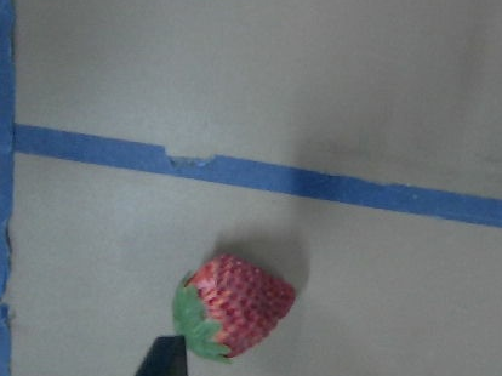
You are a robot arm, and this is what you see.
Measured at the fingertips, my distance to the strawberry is 0.039 metres.
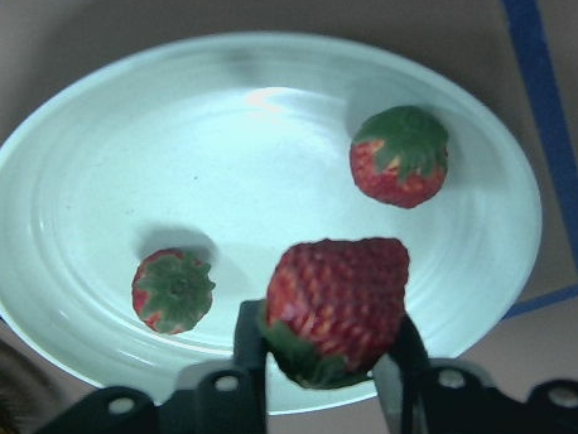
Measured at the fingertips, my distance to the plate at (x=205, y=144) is 0.072 metres.
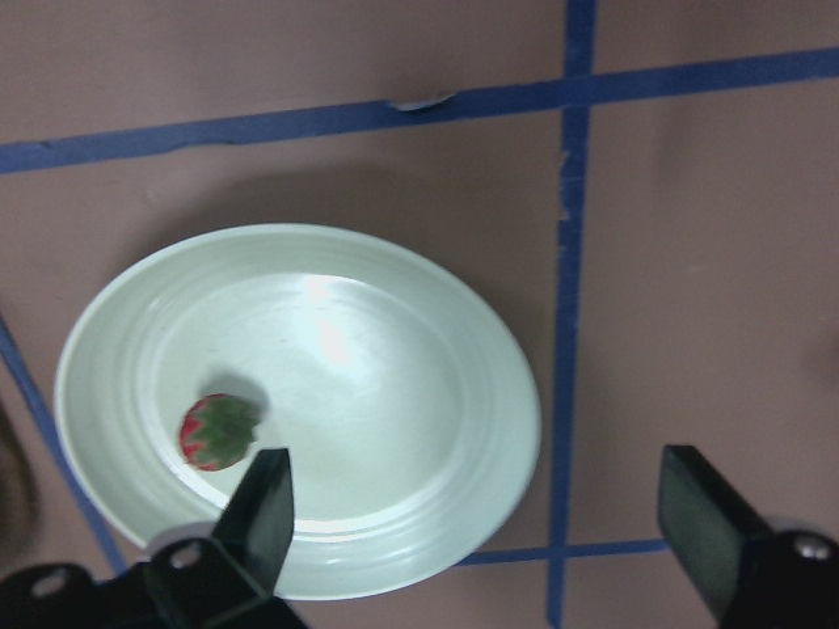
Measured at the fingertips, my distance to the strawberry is 0.132 metres.
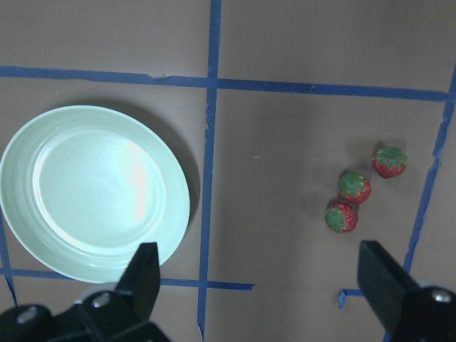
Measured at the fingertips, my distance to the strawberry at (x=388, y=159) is 0.221 metres.
